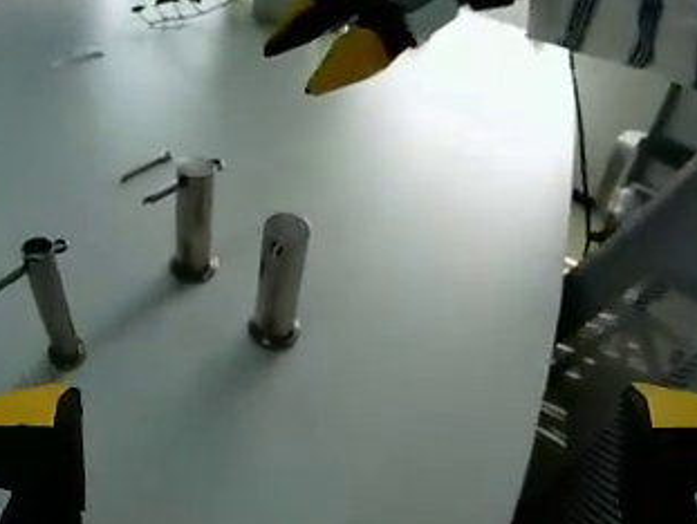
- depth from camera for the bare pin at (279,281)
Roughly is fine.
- about 20 centimetres
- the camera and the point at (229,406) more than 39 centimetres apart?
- no
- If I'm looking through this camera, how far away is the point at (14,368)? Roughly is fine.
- about 17 centimetres
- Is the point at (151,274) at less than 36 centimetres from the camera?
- yes
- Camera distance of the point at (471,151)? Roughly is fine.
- about 48 centimetres
